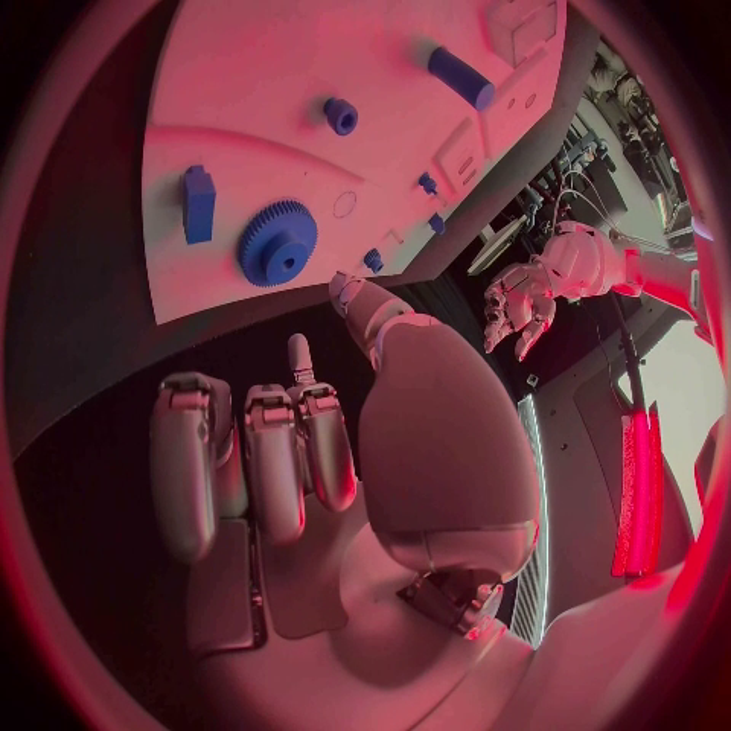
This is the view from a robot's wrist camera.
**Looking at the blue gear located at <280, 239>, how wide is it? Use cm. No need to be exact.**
6

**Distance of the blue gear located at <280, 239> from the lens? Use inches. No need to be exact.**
5

